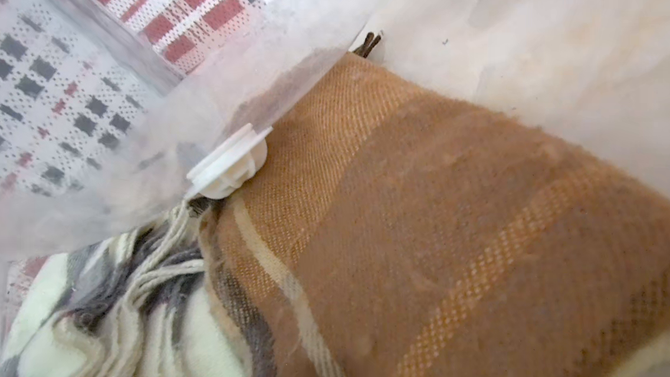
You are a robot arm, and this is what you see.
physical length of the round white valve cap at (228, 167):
4.7 cm.
